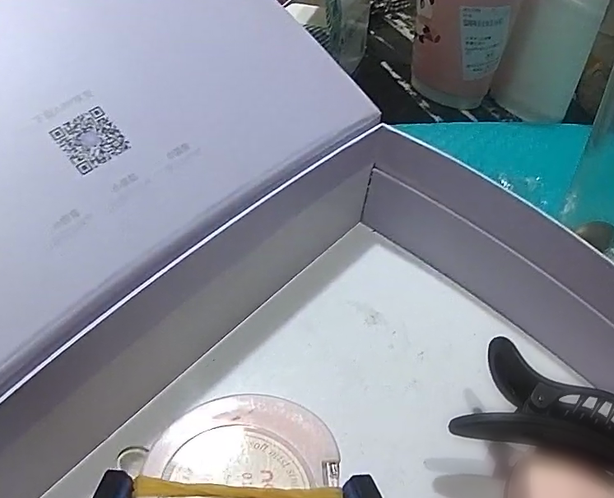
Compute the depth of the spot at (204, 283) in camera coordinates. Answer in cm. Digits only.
15.8
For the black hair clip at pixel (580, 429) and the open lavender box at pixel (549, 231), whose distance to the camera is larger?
open lavender box
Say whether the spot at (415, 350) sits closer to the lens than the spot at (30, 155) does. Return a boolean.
false
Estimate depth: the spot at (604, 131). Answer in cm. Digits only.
19.4
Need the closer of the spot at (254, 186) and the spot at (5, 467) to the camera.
spot at (5, 467)
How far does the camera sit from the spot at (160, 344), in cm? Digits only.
15.3
